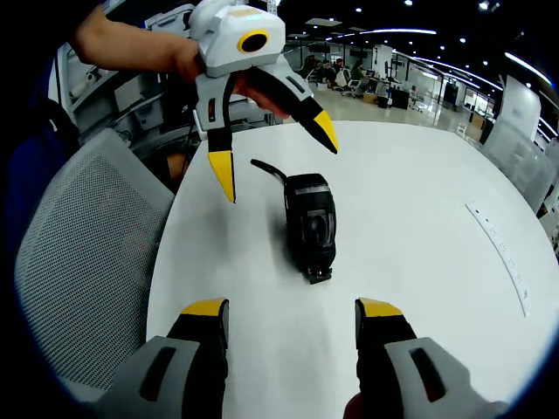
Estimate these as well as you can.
Between the spot at pixel (x=200, y=223) and the spot at pixel (x=348, y=298), the one more in the foreground is the spot at pixel (x=348, y=298).
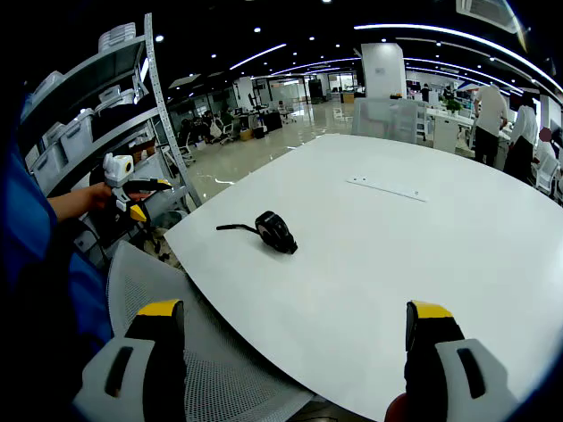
Between the spot at pixel (x=279, y=351) and the spot at pixel (x=199, y=260), the one more in the foreground is the spot at pixel (x=279, y=351).
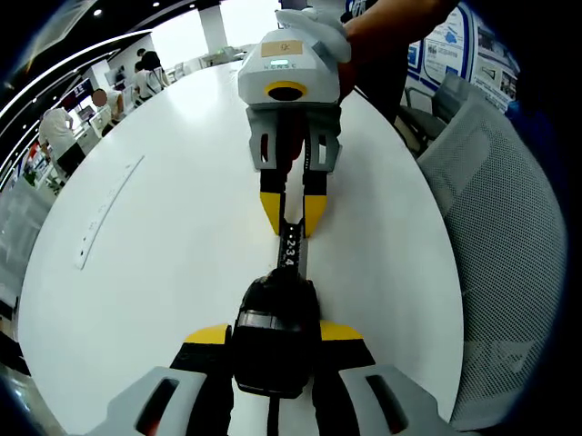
Between the spot at pixel (x=251, y=265) and the spot at pixel (x=304, y=73), the one more in the foreground is the spot at pixel (x=304, y=73).
